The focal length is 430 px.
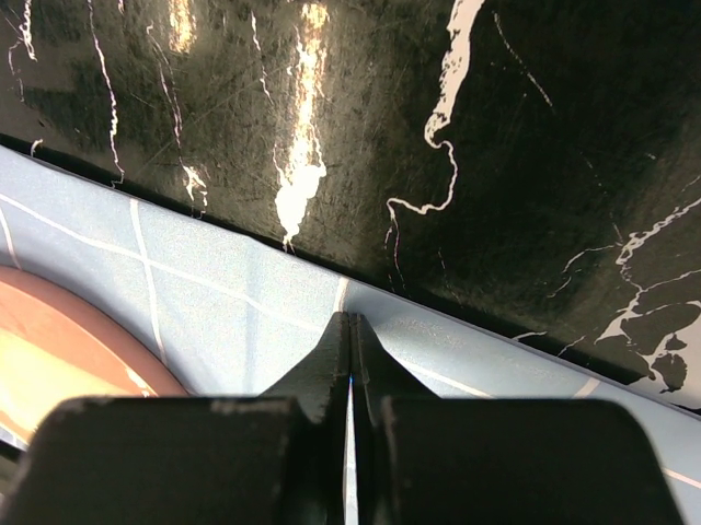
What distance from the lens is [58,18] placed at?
0.13 m

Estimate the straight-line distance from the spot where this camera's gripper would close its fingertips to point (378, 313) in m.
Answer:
0.01

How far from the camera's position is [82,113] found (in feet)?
0.48

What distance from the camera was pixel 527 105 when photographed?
99 millimetres

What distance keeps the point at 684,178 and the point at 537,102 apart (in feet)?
0.12

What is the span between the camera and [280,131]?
124 millimetres

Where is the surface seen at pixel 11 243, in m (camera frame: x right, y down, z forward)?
(-0.163, -0.011, 0.201)

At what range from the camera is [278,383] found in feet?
0.29

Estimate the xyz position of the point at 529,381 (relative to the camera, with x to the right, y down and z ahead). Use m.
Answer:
(0.057, 0.037, 0.139)

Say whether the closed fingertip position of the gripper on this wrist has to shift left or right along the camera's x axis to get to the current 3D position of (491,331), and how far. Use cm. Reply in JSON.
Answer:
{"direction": "right", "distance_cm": 4.5}

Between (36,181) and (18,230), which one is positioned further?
(18,230)

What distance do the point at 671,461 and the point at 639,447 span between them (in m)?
0.14

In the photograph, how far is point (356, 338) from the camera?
118 millimetres

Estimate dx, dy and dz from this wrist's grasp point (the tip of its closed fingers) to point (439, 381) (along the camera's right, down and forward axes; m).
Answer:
(0.032, 0.022, 0.005)

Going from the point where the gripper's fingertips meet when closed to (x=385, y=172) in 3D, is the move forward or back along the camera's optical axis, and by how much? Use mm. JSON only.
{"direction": "back", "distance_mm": 30}

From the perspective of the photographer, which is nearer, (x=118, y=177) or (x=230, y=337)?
(x=118, y=177)

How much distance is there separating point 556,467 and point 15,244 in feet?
0.80

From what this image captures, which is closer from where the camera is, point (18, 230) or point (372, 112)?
point (372, 112)

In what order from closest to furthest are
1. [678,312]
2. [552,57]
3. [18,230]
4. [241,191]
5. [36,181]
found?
[552,57] < [678,312] < [241,191] < [36,181] < [18,230]

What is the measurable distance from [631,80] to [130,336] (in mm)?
218

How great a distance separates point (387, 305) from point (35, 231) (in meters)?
0.16

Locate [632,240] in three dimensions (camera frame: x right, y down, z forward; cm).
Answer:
(7.0, -0.7, 10.7)

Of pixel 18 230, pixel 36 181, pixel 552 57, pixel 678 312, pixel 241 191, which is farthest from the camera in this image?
pixel 18 230

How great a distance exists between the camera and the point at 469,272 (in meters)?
0.13

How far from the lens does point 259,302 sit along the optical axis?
165mm

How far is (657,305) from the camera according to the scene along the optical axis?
11.4cm

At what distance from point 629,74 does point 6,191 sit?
226mm
